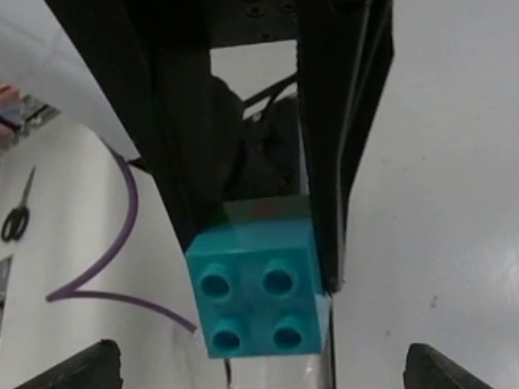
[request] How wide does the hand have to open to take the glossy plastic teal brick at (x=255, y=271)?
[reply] around 3.2cm
